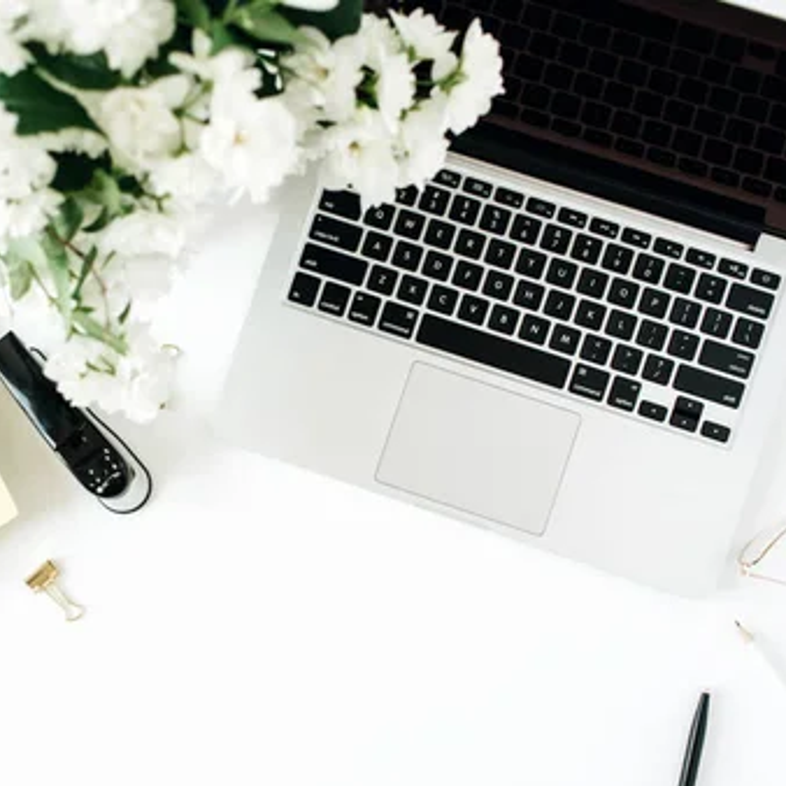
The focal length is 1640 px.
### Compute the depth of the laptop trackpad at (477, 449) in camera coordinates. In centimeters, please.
~97.5 centimeters

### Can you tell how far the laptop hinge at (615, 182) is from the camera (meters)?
~0.960 meters

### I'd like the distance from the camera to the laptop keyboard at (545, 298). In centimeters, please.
~96.5 centimeters

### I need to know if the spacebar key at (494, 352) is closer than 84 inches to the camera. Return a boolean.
True

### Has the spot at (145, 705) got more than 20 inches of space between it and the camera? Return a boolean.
True

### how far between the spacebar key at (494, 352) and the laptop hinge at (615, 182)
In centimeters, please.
~12.1 centimeters

